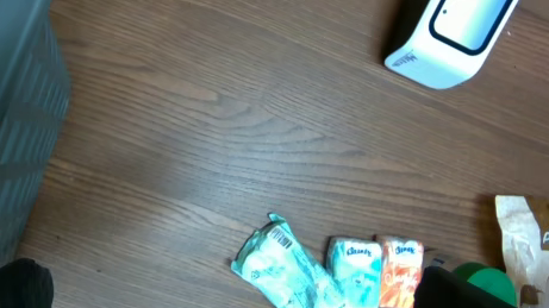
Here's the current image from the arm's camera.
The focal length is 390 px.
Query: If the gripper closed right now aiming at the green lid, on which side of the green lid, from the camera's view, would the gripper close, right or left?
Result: Left
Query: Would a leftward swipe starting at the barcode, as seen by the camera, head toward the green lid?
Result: No
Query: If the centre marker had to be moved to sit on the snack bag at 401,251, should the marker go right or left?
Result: Right
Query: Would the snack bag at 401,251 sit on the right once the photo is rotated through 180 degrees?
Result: No
